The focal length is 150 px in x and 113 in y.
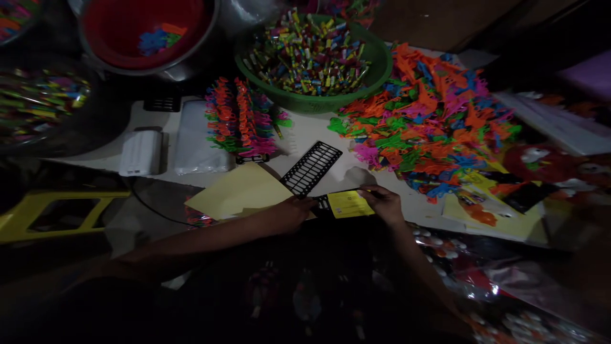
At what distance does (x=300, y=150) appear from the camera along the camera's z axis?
417 millimetres

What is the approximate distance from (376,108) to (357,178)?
269mm

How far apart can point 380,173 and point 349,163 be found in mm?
88

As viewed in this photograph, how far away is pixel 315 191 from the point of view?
384 millimetres

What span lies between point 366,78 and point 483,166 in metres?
0.45

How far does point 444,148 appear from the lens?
1.340ft

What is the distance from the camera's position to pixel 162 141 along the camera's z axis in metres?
0.39

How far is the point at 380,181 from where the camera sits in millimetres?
405

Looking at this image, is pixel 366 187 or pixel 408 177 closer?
pixel 366 187

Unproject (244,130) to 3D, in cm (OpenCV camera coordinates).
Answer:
(-10.0, -10.2, 27.9)

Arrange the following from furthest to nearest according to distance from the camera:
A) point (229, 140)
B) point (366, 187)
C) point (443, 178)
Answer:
point (443, 178)
point (366, 187)
point (229, 140)

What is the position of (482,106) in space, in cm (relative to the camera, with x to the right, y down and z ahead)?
(53.6, -25.5, 44.1)

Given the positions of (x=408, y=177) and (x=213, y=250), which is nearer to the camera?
(x=213, y=250)

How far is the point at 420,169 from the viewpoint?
14.22 inches

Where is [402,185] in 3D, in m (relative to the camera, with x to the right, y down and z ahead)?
(0.274, 0.048, 0.401)

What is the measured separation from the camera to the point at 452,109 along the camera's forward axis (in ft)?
1.32

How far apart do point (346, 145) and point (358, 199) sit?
0.20m

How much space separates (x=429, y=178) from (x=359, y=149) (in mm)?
201

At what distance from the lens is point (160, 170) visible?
37.3cm

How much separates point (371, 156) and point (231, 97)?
0.38 meters

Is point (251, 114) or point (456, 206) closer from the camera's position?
point (251, 114)

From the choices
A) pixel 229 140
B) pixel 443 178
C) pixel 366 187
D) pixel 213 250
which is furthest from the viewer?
pixel 443 178

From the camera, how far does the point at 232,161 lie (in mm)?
387
